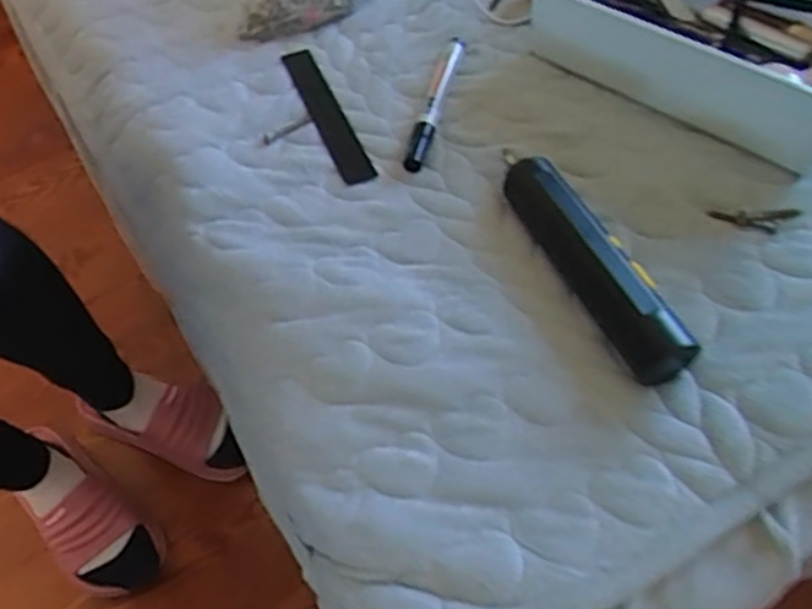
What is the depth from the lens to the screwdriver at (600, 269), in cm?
42.5
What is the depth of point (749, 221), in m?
0.442
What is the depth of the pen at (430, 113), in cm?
51.9
